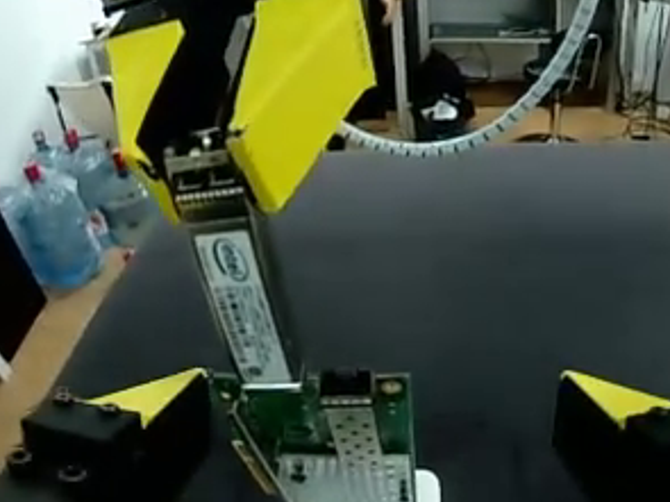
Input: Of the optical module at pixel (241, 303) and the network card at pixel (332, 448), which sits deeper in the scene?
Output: The network card.
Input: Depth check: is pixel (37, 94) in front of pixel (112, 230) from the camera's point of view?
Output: No.
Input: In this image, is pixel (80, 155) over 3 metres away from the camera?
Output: No.
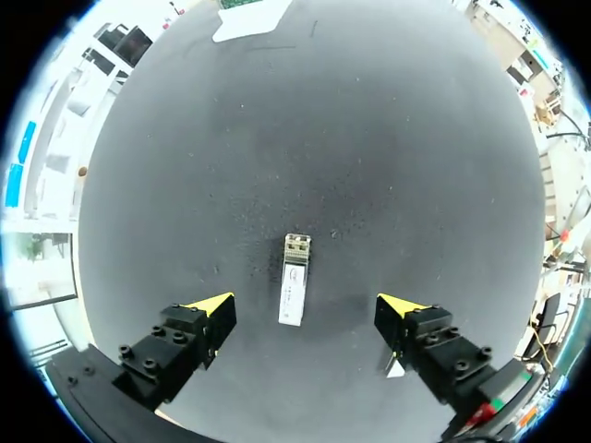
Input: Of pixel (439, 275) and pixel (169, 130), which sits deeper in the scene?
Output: Pixel (169, 130).
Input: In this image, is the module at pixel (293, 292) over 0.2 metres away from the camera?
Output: No.
